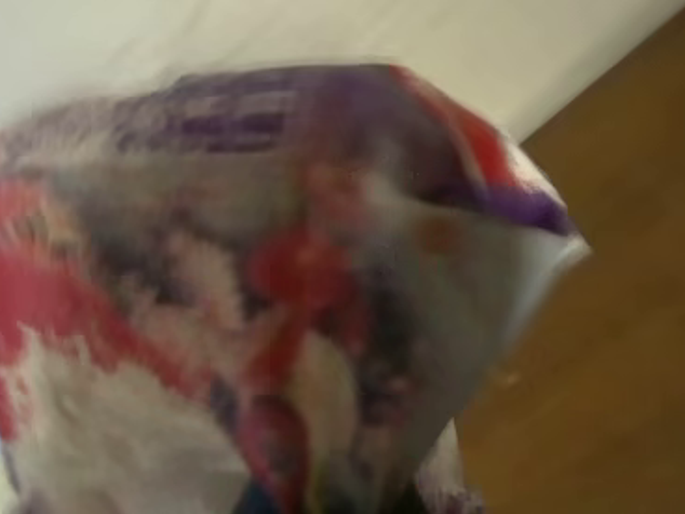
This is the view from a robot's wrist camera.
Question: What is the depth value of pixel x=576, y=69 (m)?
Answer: 0.317 meters.

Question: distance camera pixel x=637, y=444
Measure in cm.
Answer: 26.2 centimeters.

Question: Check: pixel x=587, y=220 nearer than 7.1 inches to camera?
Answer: No.

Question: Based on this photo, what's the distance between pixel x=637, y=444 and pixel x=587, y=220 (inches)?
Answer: 4.1 inches.

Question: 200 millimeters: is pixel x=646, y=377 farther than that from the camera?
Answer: Yes.

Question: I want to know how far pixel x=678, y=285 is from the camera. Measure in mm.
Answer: 266 millimeters.

